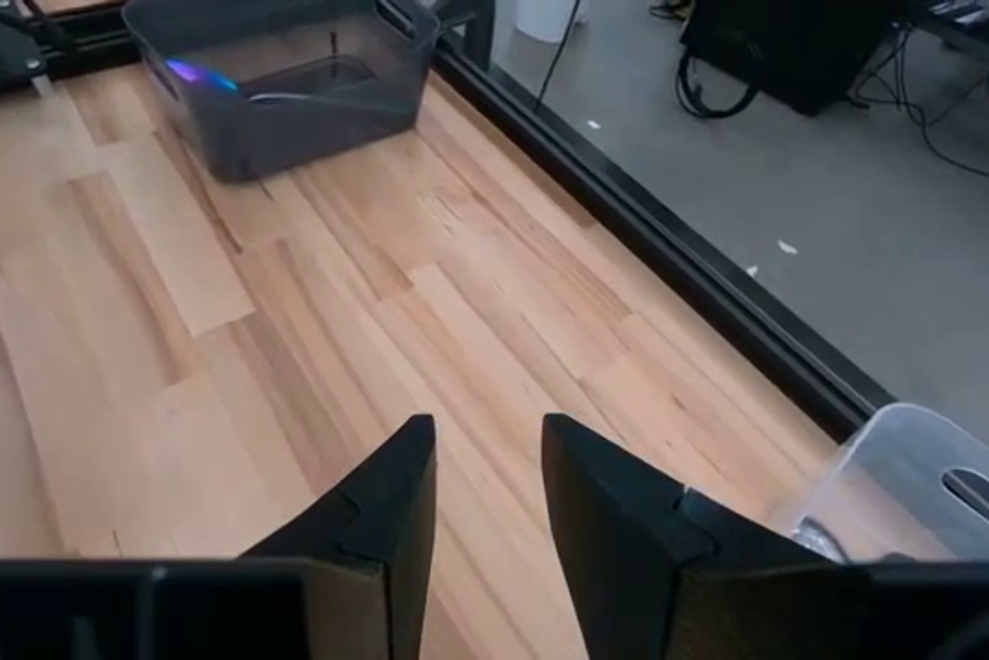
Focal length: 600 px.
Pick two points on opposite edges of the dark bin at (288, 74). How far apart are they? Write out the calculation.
Real size ≈ 19.0 cm
Opposite edges: (162, 90), (422, 90)
Size in the image = 422 - 162 = 260 px
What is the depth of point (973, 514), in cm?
27.8
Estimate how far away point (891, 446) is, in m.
0.305
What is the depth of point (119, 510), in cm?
29.2
